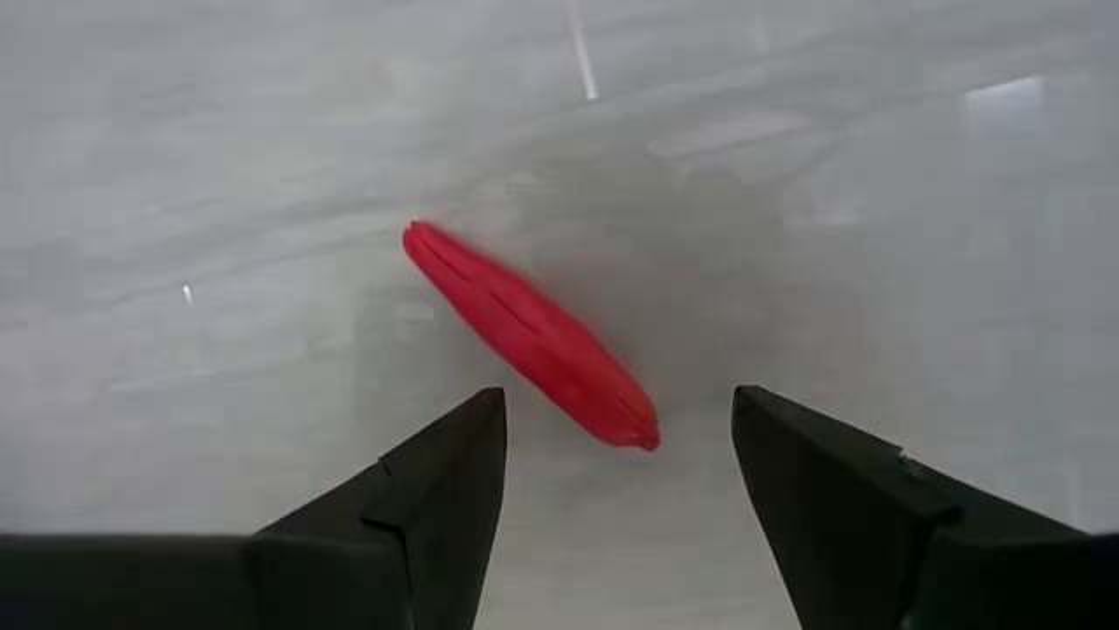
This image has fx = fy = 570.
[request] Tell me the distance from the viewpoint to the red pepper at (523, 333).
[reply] 10.4 cm
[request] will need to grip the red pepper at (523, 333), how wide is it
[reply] 1.4 cm
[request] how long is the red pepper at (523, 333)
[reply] 6.3 cm
